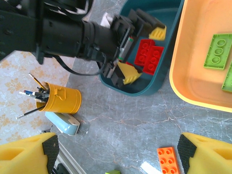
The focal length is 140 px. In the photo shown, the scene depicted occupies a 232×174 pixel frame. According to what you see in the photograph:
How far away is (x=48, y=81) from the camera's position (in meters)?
0.606

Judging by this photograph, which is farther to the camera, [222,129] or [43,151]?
[222,129]

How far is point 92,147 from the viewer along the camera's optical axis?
0.414 m

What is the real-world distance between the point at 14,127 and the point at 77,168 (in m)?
0.326

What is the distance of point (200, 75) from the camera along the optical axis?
0.874 feet

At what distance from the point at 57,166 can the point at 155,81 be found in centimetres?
45.5

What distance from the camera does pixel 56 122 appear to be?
0.463 m

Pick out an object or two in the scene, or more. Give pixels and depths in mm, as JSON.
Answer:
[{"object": "yellow pen cup", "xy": [60, 97], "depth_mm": 433}]

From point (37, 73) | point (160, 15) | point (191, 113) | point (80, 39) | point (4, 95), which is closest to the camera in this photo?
point (80, 39)

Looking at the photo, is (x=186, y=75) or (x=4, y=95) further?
(x=4, y=95)

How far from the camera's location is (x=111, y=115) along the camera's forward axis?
395mm

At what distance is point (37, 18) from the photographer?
15.9cm

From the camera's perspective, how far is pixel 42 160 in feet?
0.247

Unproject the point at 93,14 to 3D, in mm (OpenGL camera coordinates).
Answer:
(-97, 291, -574)

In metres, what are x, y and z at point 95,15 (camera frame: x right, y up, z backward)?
(-0.090, 0.283, -0.566)

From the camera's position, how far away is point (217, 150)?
6.9 cm

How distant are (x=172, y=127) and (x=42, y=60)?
26.0 centimetres

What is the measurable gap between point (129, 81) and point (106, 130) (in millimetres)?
176
